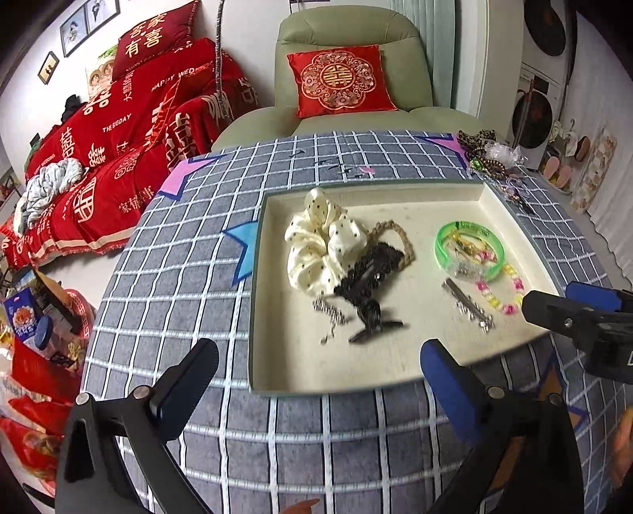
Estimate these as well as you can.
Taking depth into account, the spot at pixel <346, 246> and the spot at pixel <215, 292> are 13.6 cm apart.
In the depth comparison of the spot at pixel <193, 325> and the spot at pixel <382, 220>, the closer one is the spot at pixel <193, 325>.
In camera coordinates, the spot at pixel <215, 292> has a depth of 22.8 cm.
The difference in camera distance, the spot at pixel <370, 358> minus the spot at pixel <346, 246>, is -2.7 cm.
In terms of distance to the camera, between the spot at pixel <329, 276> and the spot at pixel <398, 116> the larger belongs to the spot at pixel <398, 116>.
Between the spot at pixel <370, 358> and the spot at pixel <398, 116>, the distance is 90.8 cm.
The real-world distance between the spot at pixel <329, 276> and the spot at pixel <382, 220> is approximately 10.4 cm.
